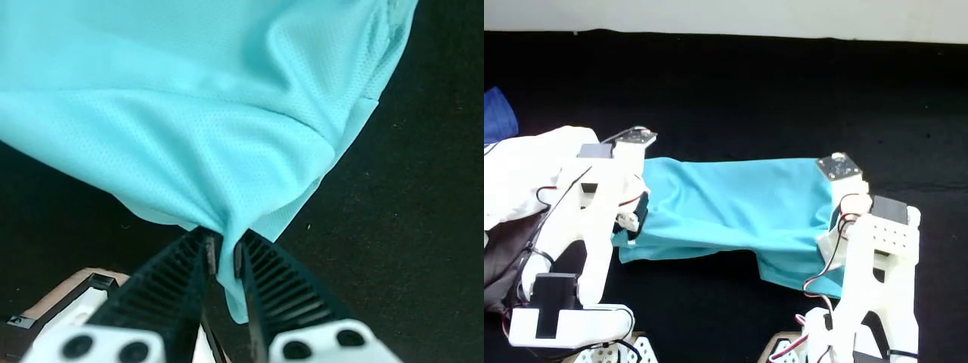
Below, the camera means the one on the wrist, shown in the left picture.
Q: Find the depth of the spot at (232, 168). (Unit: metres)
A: approx. 0.132 meters
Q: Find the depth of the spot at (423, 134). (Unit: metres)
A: approx. 0.164 meters
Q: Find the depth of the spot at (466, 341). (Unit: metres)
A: approx. 0.215 meters
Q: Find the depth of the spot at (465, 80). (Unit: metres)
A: approx. 0.153 meters
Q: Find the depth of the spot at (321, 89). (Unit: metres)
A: approx. 0.137 meters
